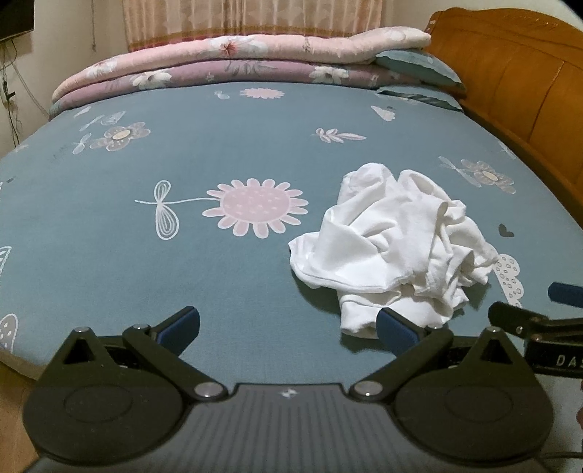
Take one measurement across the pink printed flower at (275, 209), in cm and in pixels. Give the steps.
Actual size ≈ 12.2 cm
Endpoints: (219, 204), (306, 213)
Apparent size = √((306 - 219)² + (213 - 204)²) = 87 px
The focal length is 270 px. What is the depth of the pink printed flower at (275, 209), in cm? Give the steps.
Distance = focal length × actual size / apparent size = 270 × 12.2 / 87 = 37.9 cm
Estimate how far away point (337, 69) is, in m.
0.93
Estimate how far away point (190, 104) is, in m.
0.71
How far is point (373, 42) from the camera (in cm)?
83.0
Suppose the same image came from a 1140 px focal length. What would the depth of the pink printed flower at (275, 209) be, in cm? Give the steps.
Distance = focal length × actual size / apparent size = 1140 × 12.2 / 87 = 159.9 cm
